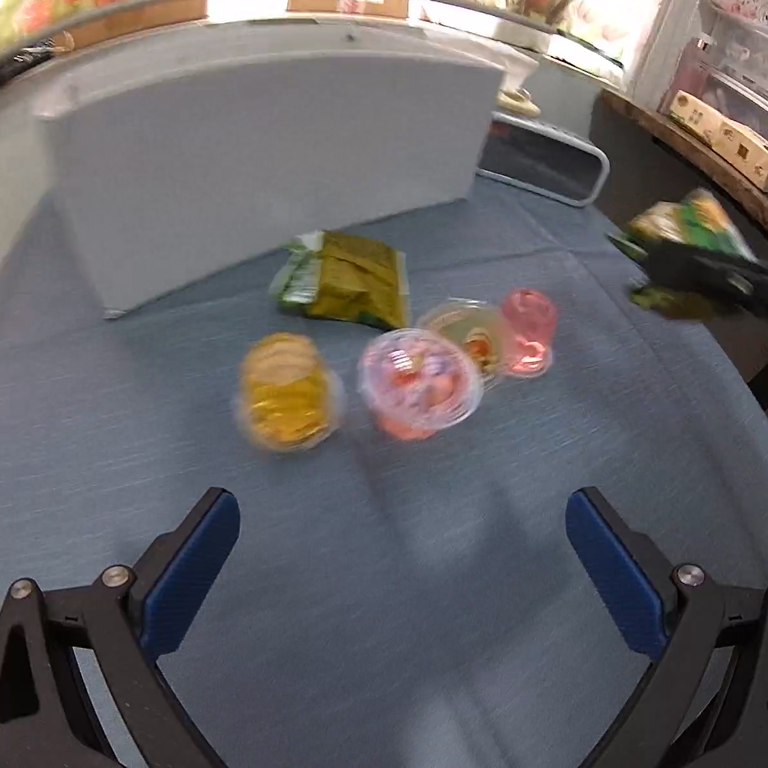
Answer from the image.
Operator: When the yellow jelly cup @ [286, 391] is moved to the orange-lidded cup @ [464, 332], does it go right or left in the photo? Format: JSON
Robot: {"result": "right"}
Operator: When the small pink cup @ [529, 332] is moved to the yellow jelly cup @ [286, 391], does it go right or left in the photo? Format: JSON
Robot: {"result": "left"}
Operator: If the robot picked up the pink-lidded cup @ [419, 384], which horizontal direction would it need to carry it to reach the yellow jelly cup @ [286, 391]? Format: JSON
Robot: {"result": "left"}
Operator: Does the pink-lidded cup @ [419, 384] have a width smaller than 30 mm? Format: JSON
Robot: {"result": false}
